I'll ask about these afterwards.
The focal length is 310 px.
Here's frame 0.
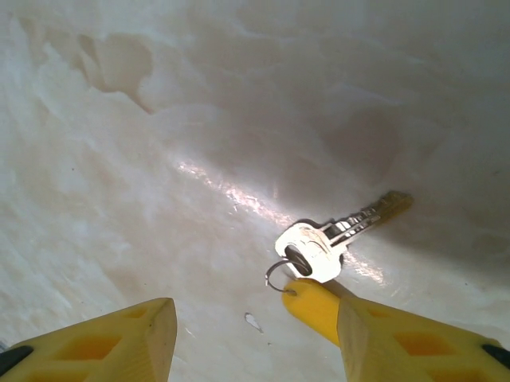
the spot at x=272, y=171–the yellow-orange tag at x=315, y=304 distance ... 5.6cm.
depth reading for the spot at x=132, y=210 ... 15.6cm.
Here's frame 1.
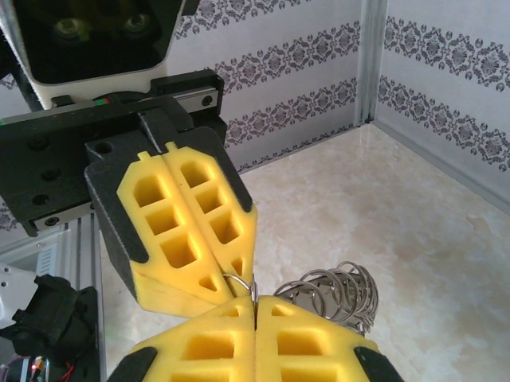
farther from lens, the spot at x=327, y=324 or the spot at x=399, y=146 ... The spot at x=399, y=146.
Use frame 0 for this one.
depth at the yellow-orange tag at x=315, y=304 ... 12.5cm.
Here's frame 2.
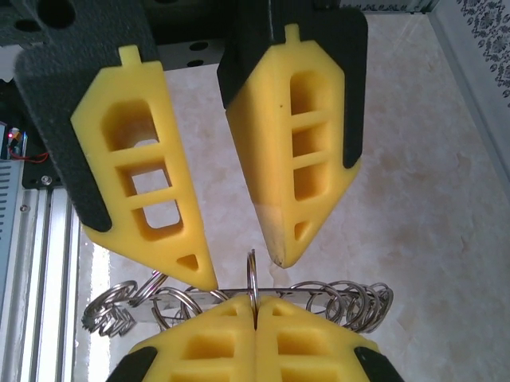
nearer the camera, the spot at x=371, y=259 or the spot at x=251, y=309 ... The spot at x=251, y=309.
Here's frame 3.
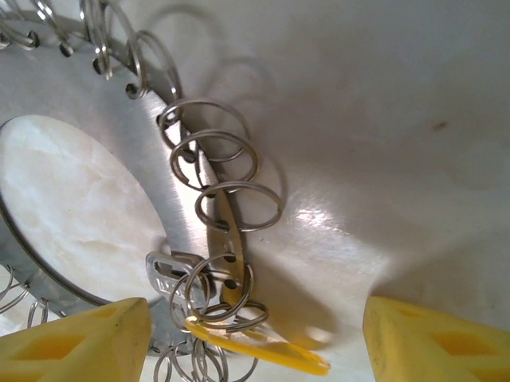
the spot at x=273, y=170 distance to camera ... 8.4cm.
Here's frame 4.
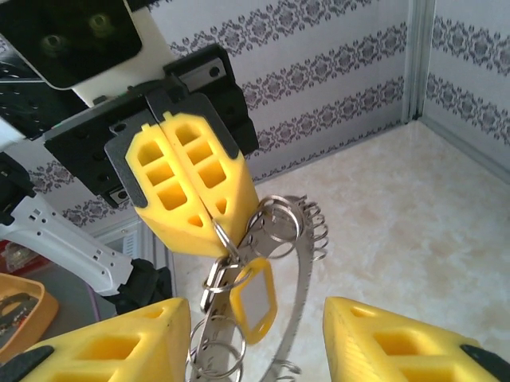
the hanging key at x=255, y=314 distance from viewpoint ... 12.4cm.
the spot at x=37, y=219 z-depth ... 42.7cm.
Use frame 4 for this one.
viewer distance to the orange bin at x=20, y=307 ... 72.7cm.
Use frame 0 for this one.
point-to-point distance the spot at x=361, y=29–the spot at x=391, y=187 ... 5.0cm.
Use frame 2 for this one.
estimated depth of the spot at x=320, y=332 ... 7.0cm.
